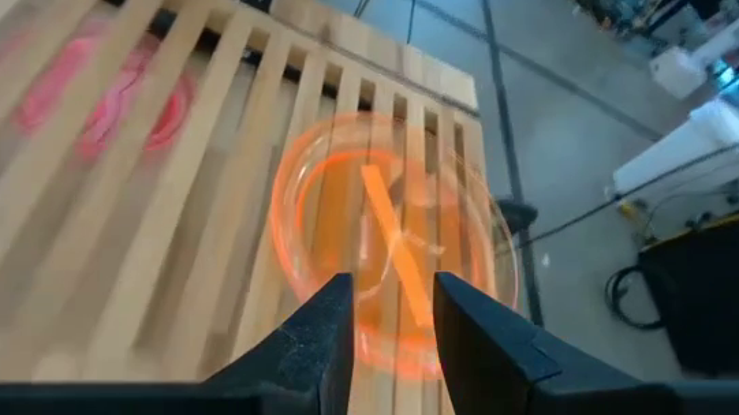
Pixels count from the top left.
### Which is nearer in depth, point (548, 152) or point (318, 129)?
point (318, 129)

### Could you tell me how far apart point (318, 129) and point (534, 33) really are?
330 cm

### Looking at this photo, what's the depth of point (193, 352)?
18 cm

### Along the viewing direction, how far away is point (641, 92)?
354 cm

